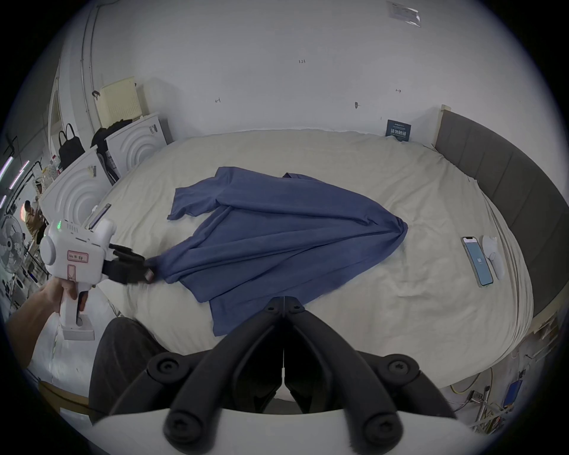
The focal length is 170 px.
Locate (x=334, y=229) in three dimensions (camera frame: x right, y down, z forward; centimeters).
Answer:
(9.7, 0.3, 31.5)

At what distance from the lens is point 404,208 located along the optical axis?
1.192ft

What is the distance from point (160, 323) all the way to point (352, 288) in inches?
13.97

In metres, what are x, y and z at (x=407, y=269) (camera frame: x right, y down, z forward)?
(0.234, 0.079, 0.259)

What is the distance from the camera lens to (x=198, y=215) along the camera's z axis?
396 mm

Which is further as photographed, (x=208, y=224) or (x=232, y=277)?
(x=208, y=224)

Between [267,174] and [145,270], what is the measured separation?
1.269ft

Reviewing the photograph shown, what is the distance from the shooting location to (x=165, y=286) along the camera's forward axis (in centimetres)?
26.9

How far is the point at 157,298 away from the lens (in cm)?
25.2

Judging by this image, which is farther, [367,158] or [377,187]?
[367,158]

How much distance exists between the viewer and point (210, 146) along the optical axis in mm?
803

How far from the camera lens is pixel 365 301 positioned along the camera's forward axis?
234 mm

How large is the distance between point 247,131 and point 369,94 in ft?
2.710

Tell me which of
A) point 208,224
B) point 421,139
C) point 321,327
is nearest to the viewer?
point 321,327

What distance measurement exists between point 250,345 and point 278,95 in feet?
4.106

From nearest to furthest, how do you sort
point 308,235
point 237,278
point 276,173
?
point 237,278
point 308,235
point 276,173

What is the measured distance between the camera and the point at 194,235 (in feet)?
1.129

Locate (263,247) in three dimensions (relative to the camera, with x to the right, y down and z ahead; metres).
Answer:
(-0.038, 0.036, 0.297)

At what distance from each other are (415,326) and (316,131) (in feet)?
3.200

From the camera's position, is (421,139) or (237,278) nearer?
(237,278)

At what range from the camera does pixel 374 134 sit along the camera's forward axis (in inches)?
33.40

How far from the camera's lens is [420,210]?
0.353m

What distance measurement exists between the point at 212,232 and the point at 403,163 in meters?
0.720
